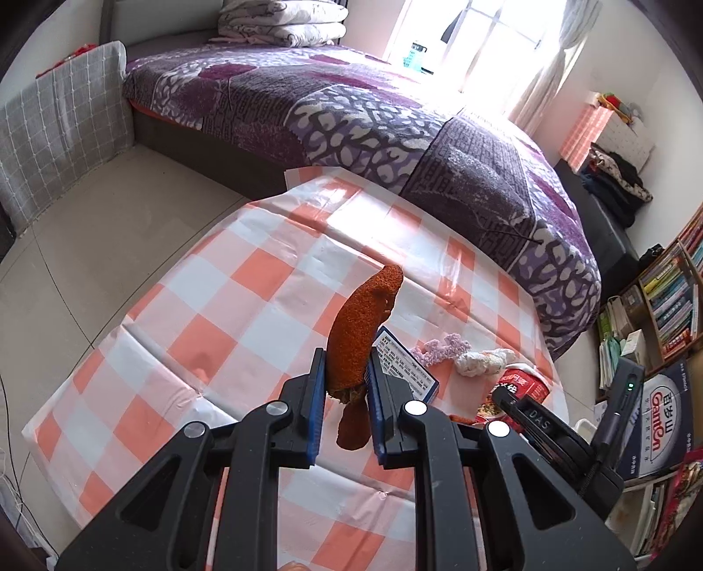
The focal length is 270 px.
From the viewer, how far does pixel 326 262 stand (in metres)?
0.332

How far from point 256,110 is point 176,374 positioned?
55.5 centimetres

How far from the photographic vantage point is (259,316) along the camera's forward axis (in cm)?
27.5

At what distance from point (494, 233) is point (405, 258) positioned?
223mm

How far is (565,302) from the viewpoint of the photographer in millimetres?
436

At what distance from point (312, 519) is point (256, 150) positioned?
67.1 cm

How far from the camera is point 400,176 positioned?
465 millimetres

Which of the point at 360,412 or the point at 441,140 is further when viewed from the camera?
the point at 441,140

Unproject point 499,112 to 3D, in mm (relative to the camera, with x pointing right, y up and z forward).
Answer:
(1291, 1499, 1634)

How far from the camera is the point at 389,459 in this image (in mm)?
62

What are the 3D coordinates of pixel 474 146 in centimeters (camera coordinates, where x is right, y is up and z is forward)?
(30.4, 34.3, 52.4)

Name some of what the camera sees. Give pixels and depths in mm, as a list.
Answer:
- lilac scrap [440,347]: 298 mm
- purple patterned bedspread [352,110]: 467 mm
- orange peel [360,334]: 106 mm
- checked tablecloth [220,307]: 267 mm

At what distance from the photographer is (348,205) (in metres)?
0.404

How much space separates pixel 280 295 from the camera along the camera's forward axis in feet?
0.968

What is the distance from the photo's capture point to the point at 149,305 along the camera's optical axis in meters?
0.240

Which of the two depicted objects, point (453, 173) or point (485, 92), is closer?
point (453, 173)

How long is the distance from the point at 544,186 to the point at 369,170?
540 millimetres

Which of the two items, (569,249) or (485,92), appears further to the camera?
(485,92)
